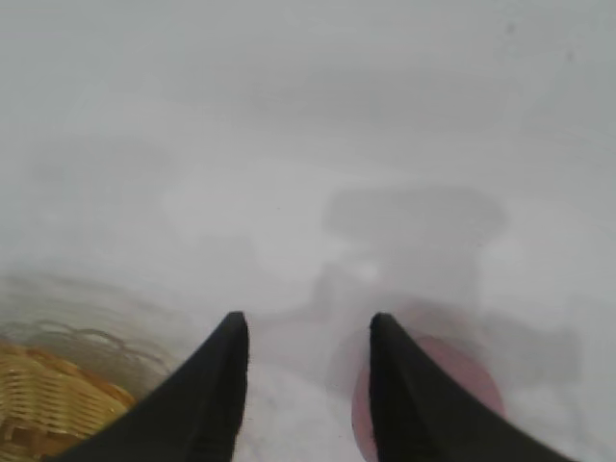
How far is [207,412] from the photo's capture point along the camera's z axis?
7.9cm

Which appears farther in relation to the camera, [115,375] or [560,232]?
[115,375]

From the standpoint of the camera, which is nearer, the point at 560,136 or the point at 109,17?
the point at 560,136

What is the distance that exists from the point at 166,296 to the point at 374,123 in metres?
0.155

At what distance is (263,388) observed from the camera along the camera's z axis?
26.8cm

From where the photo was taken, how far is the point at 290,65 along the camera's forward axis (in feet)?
0.944

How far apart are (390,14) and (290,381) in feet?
0.687

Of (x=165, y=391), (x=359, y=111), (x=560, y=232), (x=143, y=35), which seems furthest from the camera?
(x=143, y=35)

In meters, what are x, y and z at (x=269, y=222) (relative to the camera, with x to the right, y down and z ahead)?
(-0.024, 0.001, 0.278)

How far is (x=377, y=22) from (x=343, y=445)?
22.9 centimetres

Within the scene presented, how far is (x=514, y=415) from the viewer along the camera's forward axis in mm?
239

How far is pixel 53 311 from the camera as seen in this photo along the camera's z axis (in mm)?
302

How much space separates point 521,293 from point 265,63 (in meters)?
0.189

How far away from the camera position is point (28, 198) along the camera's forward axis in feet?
1.037

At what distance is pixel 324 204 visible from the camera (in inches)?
10.73

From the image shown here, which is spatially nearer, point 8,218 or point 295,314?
point 295,314

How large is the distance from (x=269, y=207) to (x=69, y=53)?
0.173 metres

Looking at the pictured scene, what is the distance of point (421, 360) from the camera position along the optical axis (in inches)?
3.81

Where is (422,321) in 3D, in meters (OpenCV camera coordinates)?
(0.057, 0.052, 0.254)

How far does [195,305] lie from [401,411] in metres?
0.208

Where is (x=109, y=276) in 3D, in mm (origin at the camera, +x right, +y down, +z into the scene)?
(-121, 34, 297)

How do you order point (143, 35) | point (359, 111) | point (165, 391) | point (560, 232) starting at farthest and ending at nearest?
point (143, 35) > point (359, 111) > point (560, 232) > point (165, 391)

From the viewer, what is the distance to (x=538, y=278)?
0.244 m
